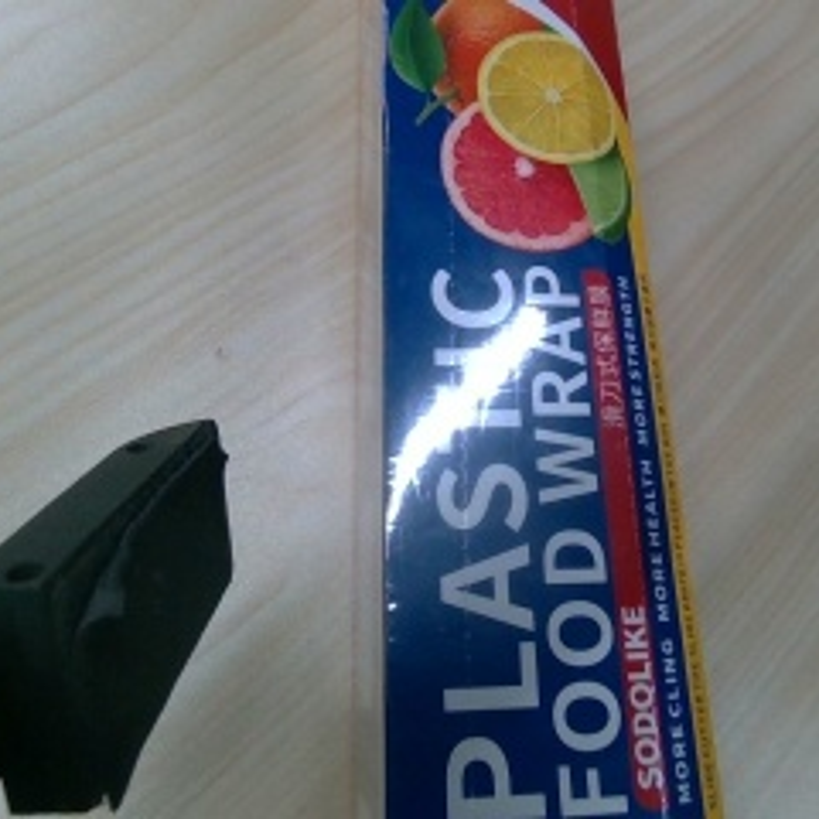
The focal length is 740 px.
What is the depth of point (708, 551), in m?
0.178
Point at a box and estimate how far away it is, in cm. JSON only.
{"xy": [537, 513], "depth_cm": 11.4}
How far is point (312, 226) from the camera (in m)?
0.181
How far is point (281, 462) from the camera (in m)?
0.162
